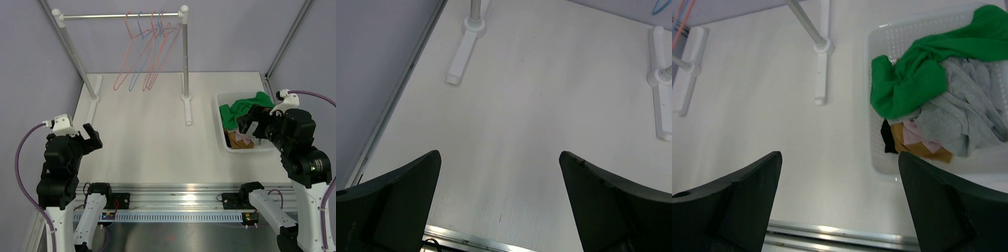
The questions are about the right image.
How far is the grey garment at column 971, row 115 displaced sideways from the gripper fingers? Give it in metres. right by 0.205
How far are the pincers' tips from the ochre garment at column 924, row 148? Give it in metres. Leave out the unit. 0.309
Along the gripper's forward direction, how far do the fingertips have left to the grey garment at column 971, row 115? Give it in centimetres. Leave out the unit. 13.9
